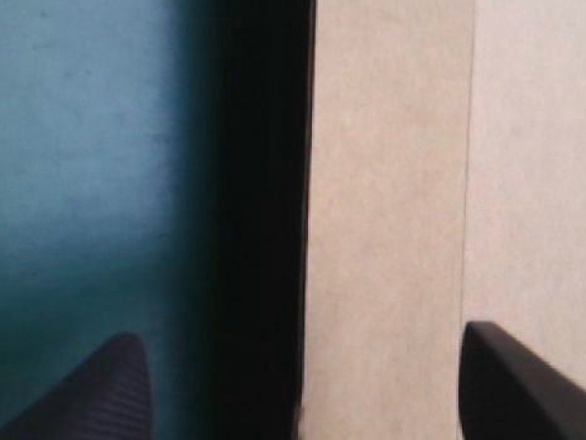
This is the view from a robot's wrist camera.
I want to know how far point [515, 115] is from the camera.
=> 23.2 cm
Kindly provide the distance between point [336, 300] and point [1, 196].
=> 7.9 cm
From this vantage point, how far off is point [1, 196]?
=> 13.7 cm
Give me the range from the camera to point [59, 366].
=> 14.9 cm
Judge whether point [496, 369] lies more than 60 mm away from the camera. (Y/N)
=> Y
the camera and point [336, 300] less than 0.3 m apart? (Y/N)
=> Y
